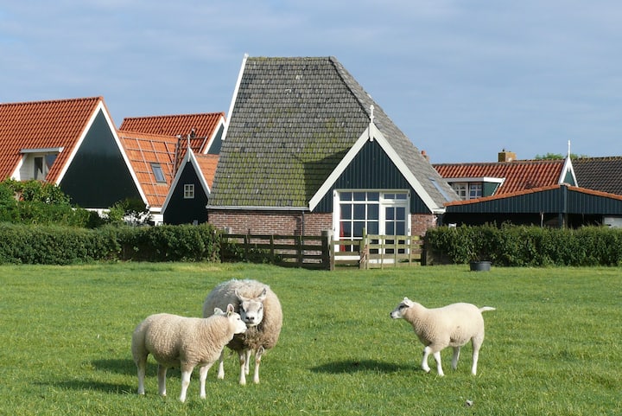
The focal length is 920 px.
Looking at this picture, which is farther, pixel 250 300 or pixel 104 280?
pixel 104 280

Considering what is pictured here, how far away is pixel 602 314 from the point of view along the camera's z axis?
1880cm

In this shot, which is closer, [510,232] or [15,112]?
[510,232]

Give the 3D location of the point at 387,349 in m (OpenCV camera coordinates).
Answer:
(1.17, 2.17, 14.15)

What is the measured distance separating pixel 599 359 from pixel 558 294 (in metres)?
10.3

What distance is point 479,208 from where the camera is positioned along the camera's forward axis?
3997 cm

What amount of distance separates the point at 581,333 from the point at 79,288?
13790 millimetres

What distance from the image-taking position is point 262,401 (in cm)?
1036

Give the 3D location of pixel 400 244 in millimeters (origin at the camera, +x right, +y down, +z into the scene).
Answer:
(3657, 1484, 37781)

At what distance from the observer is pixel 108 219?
43.9 meters

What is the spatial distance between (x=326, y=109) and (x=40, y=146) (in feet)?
52.3

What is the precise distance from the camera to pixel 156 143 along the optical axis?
5328cm

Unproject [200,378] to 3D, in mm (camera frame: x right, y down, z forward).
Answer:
(-1250, 1932, 10484)

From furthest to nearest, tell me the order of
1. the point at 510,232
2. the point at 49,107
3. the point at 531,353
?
the point at 49,107, the point at 510,232, the point at 531,353

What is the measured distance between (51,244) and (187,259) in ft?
17.0

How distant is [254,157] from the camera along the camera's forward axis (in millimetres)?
41938

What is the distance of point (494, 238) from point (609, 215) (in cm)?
674

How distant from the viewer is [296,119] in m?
42.6

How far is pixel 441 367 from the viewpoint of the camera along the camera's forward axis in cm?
1240

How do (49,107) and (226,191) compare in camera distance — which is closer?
(226,191)

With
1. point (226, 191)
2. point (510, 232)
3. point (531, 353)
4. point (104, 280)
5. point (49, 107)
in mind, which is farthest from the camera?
point (49, 107)

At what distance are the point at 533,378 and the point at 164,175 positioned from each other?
137 ft

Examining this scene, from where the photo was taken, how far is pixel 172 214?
44.3 m
